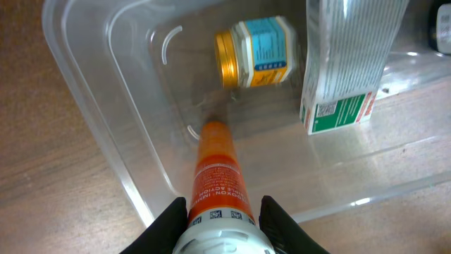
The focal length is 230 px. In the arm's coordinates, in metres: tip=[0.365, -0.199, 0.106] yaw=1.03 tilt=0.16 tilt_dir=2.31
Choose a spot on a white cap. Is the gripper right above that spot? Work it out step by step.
White cap: pixel (224, 236)
Where the gripper would land: (220, 154)
Offset right in the picture ≈ -0.001 m
Offset up in the picture ≈ 0.007 m (measured parallel to the ground, though from here the point appears below the landing spot)
Picture right, in the arm's axes = (cos(yaw), sin(yaw)) = (cos(1.03), sin(1.03)) = (0.515, 0.857)
Picture up, in the arm's axes = (-sin(yaw), cos(yaw)) = (-0.857, 0.515)
Move = offset right × picture right + offset up × picture up = -0.001 × (0.515, 0.857) + 0.007 × (-0.857, 0.515) = (-0.007, 0.003) m
Goal = tip + move = (0.365, -0.199) + (-0.007, 0.003) = (0.358, -0.196) m
Distance to move = √((-0.007)² + 0.003²) = 0.008 m
Lined up (within 0.02 m)? 0.008 < 0.02, so yes
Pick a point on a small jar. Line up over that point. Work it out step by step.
Small jar: pixel (256, 46)
Where the gripper would land: (220, 154)
Offset right in the picture ≈ 0.022 m
Offset up in the picture ≈ 0.066 m
Picture right, in the arm's axes = (cos(yaw), sin(yaw)) = (cos(1.03), sin(1.03)) = (0.515, 0.857)
Picture up, in the arm's axes = (-sin(yaw), cos(yaw)) = (-0.857, 0.515)
Move = offset right × picture right + offset up × picture up = 0.022 × (0.515, 0.857) + 0.066 × (-0.857, 0.515) = (-0.045, 0.053) m
Goal = tip + move = (0.365, -0.199) + (-0.045, 0.053) = (0.320, -0.146) m
Distance to move = √((-0.045)² + 0.053²) = 0.070 m
Lined up before the move (within 0.02 m)? 0.070 ≥ 0.02, so no
